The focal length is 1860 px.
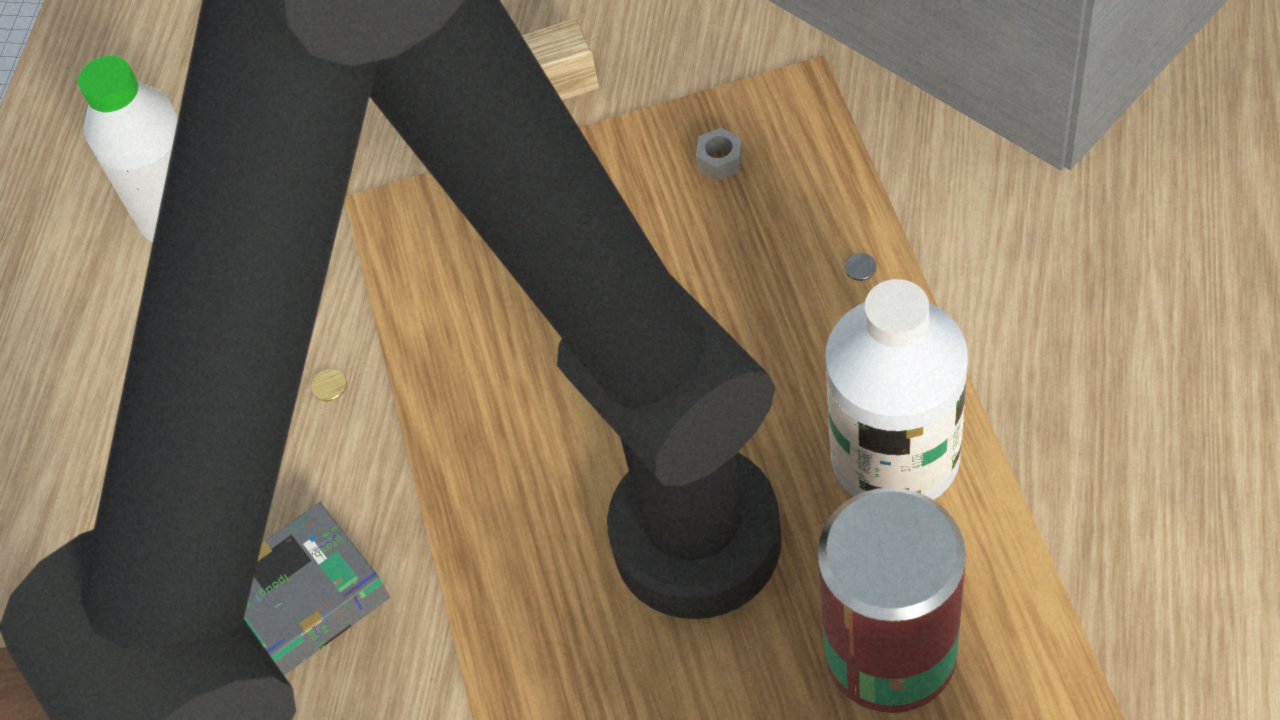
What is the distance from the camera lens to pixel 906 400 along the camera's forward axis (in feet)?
2.918

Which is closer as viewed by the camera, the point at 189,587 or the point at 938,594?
the point at 189,587

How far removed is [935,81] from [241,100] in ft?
2.186

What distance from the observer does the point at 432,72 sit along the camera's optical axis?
560 millimetres

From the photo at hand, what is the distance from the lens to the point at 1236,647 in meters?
0.921

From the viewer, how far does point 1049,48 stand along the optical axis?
1008 millimetres

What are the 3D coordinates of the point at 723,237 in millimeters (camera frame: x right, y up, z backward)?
(49, 71, -1081)

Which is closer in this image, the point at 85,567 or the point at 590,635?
the point at 85,567

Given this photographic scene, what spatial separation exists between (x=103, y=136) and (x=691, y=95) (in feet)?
1.142

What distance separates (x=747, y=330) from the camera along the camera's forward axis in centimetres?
104.6

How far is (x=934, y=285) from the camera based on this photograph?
3.448 feet

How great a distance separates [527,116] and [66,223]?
627 millimetres

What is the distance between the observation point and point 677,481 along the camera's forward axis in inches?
32.55

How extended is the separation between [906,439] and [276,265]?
0.450 metres

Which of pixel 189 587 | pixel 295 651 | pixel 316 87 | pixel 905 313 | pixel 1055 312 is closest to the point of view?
pixel 316 87

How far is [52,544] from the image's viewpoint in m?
1.027

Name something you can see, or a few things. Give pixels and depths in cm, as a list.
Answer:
- coin [860, 266]: 105.8 cm

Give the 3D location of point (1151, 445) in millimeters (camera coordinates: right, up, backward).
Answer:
(271, -45, -984)
